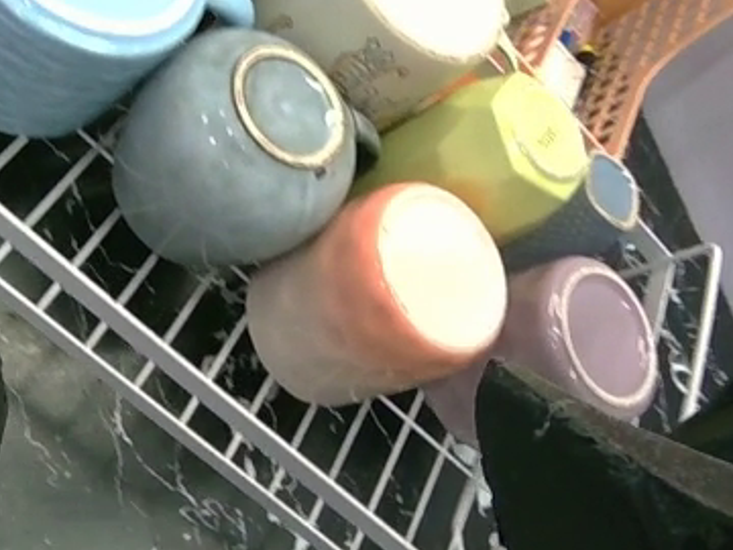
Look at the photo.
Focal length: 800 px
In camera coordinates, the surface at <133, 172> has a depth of 0.316m.
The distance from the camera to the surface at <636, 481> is 0.092m.
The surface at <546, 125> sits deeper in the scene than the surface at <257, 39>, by 0.063m.
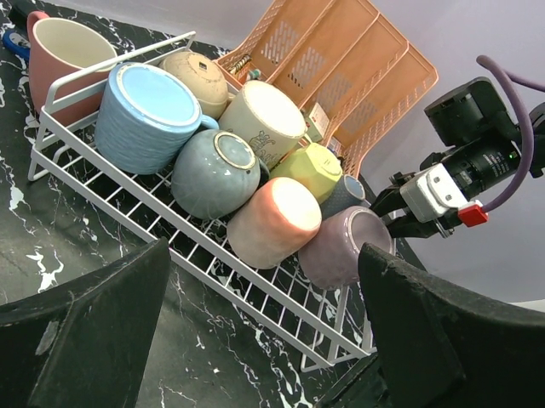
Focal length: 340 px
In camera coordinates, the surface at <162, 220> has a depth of 0.425m.
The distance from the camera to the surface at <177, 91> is 0.374m.
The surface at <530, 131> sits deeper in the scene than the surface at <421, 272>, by 0.220m.
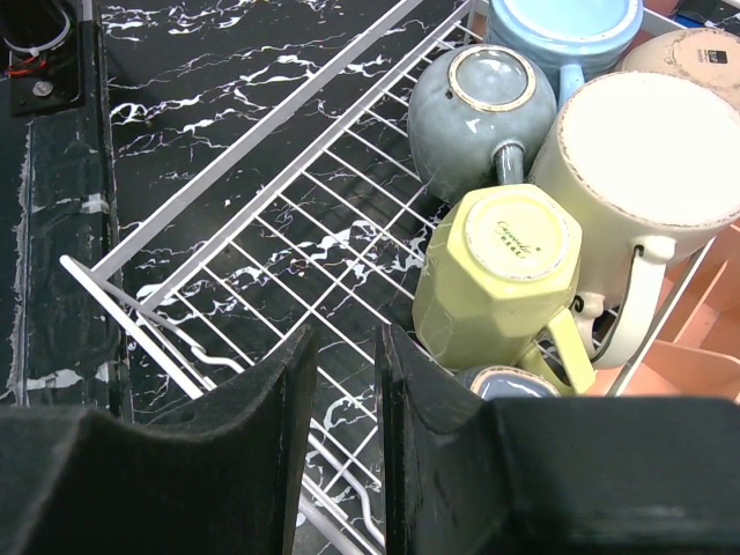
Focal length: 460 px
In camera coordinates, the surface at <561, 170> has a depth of 0.228m.
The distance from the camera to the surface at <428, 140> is 0.286m.
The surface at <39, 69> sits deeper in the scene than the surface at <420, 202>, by 0.068m.
